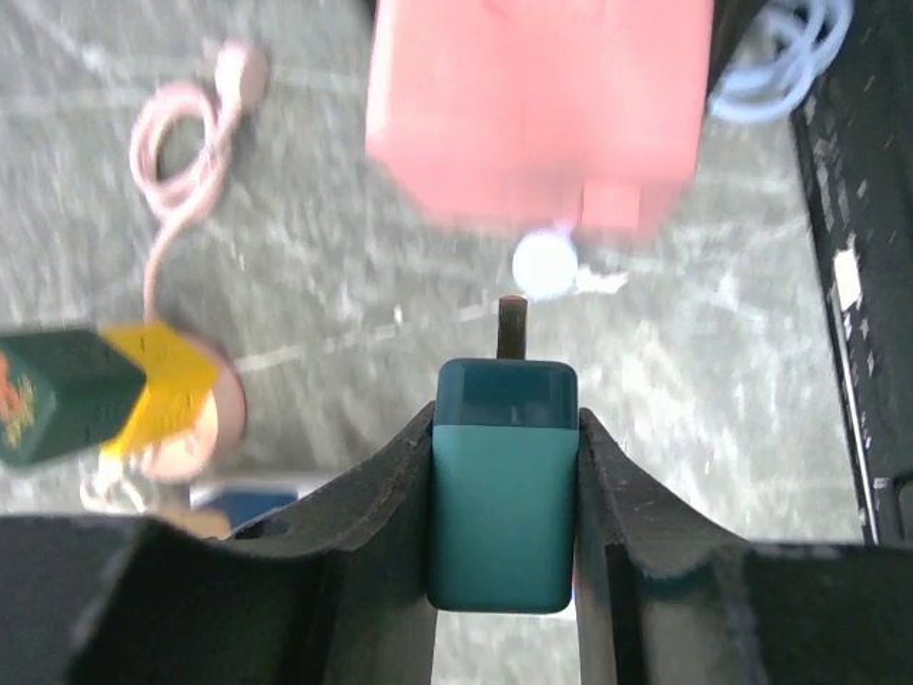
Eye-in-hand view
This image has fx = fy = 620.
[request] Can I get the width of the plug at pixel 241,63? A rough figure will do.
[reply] roughly 3 centimeters
